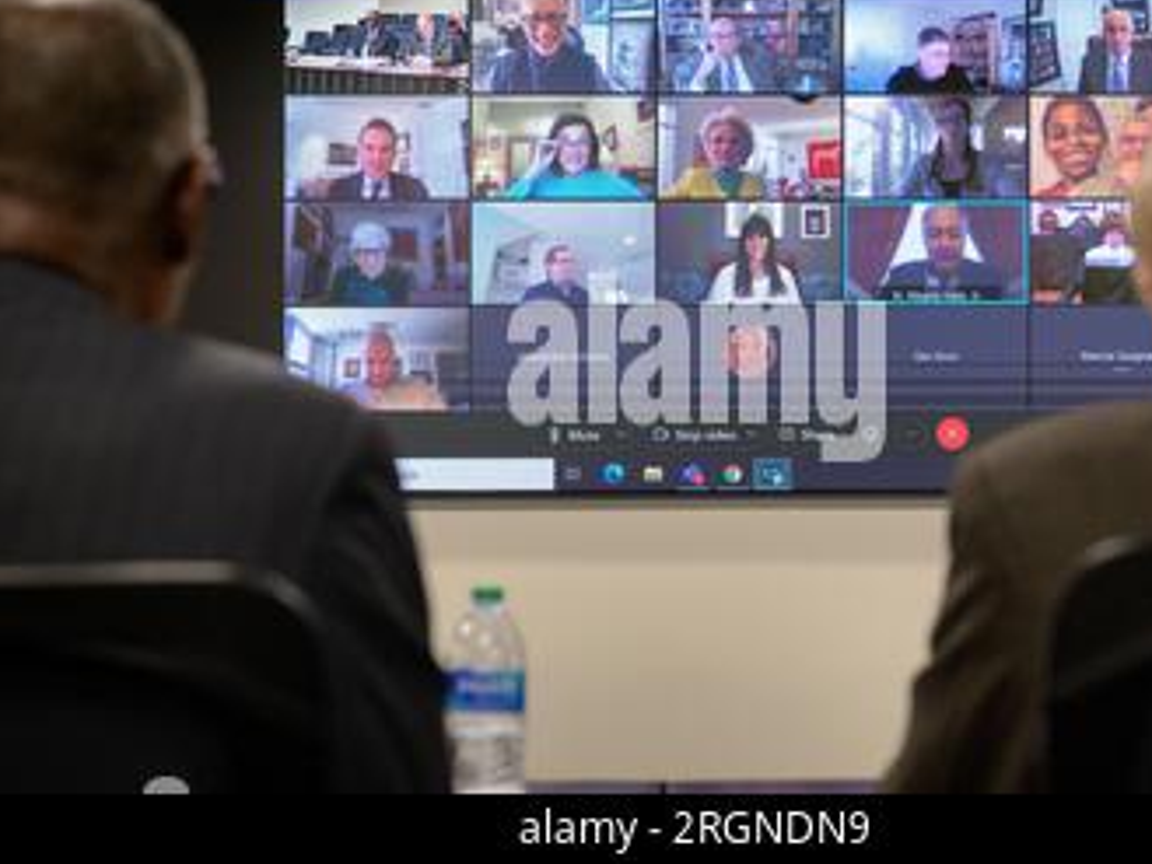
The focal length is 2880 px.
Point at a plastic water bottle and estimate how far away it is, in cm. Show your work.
Location: (488, 697)
Endpoints: (488, 589), (488, 792)
Apparent size = 792 - 589 = 203 px
Physical size ≈ 20.0 cm
Depth = focal length × physical size / apparent size = 2880 × 20.0 / 203 = 283.7 cm
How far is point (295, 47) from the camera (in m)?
3.642
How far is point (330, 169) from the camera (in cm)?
363.4
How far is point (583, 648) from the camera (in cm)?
367.4
